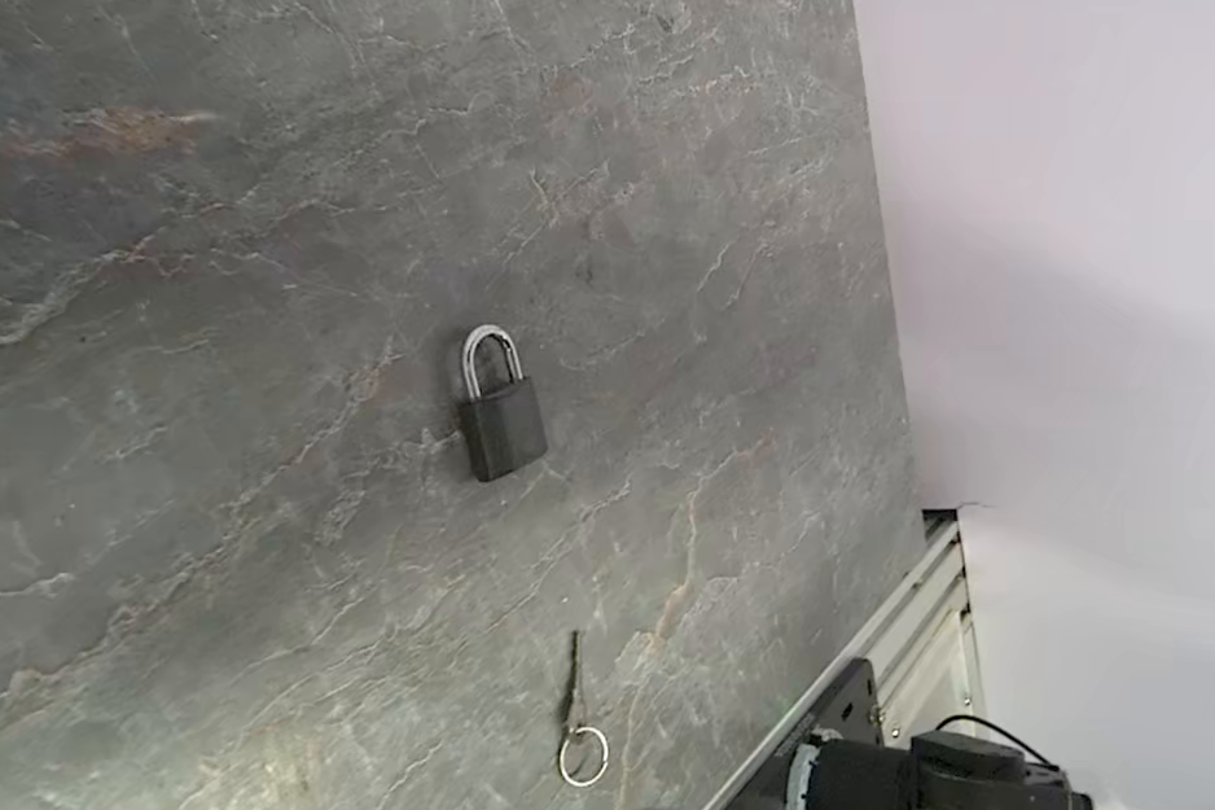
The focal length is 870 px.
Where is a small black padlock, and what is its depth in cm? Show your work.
Position in the image: (498, 416)
Edges: (477, 328), (513, 471)
Size in the image = sqrt((513 - 477)^2 + (471 - 328)^2) = 147 px
Actual size: about 5.2 cm
Depth = focal length * actual size / size in the image = 870 * 5.2 / 147 = 30.8 cm
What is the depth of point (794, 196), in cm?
54.5
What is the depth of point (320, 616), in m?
0.266
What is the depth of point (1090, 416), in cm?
67.1
